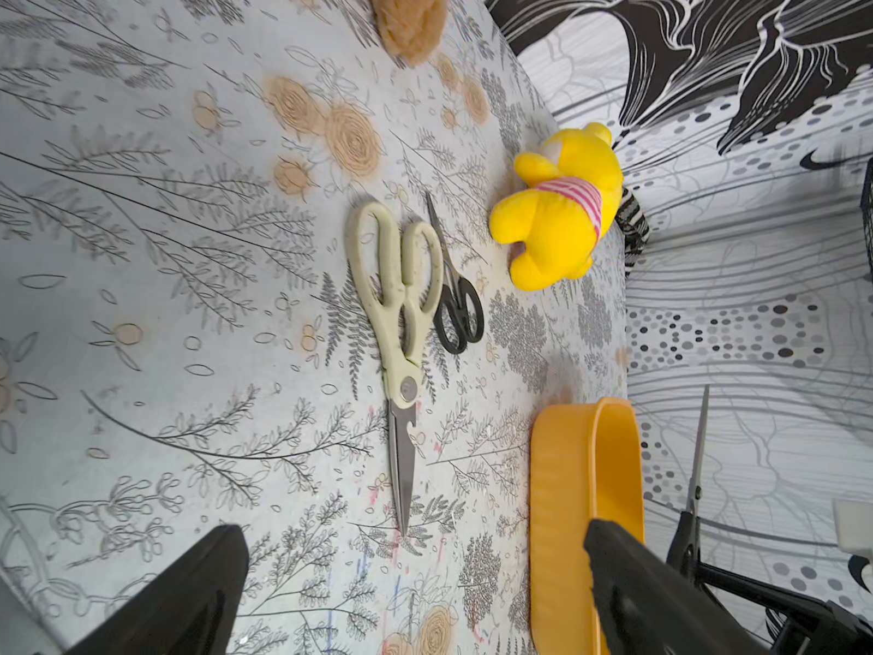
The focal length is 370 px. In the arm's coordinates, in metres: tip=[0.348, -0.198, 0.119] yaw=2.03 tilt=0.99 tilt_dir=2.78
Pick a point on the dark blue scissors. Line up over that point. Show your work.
Dark blue scissors: pixel (458, 305)
Spot straight below the gripper: (230, 472)
Gap right in the picture ~ 0.170 m
Gap up in the picture ~ 0.095 m
Picture right, in the arm's axes = (cos(yaw), sin(yaw)) = (cos(2.03), sin(2.03)) = (-0.443, 0.896)
Picture up, in the arm's axes = (-sin(yaw), cos(yaw)) = (-0.896, -0.443)
Move = gap right * picture right + gap up * picture up = 0.170 * (-0.443, 0.896) + 0.095 * (-0.896, -0.443) = (-0.160, 0.110) m
New position = tip + move = (0.348, -0.198) + (-0.160, 0.110) = (0.188, -0.088) m
Distance to move = sqrt((-0.160)**2 + 0.110**2) = 0.194 m
Already lined up (within 0.02 m)? 0.194 >= 0.02, so no
